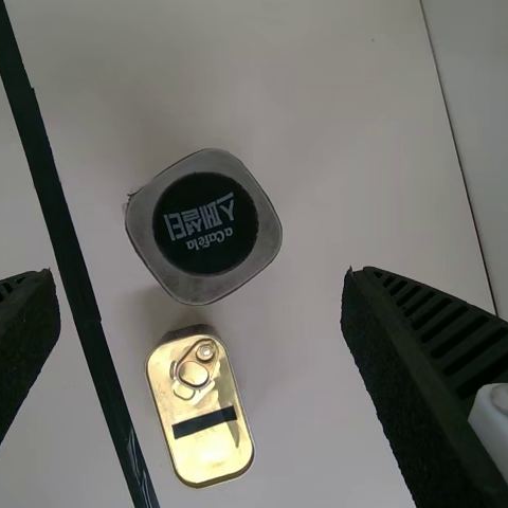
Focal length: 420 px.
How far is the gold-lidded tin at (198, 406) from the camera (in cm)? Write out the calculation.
Real size: about 5.4 cm
Opposite edges: (159, 417), (238, 395)
Apparent size = sqrt((238 - 159)^2 + (417 - 395)^2) = 82 px
Depth = focal length * real size / apparent size = 420 * 5.4 / 82 = 27.7 cm
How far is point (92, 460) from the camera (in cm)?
31.6
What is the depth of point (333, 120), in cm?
31.9
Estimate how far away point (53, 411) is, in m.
0.312
